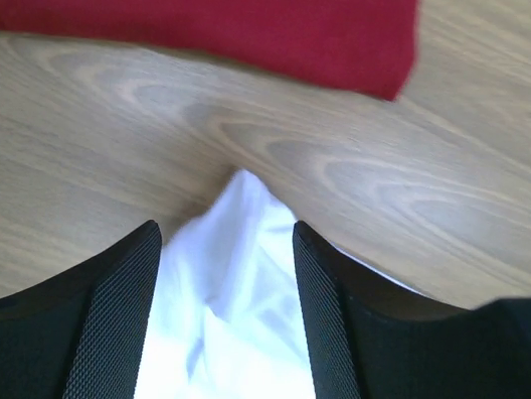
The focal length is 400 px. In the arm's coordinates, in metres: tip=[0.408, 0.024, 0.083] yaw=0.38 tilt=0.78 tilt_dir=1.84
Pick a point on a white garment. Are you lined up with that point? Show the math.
White garment: at (225, 354)
Spot straight below the gripper: (216, 204)
Gap right in the picture: about 0.005 m
Gap up in the picture: about -0.086 m
Picture right, in the arm's axes = (cos(yaw), sin(yaw)) = (cos(0.38), sin(0.38)) = (0.929, 0.371)
Picture up, in the arm's axes = (-sin(yaw), cos(yaw)) = (-0.371, 0.929)
Move = gap right * picture right + gap up * picture up = 0.005 * (0.929, 0.371) + (-0.086) * (-0.371, 0.929) = (0.037, -0.078) m
Goal = tip + move = (0.408, 0.024) + (0.037, -0.078) = (0.445, -0.054) m
Distance to move = sqrt(0.037^2 + (-0.078)^2) = 0.086 m
Lined up (within 0.02 m)? 0.086 >= 0.02, so no
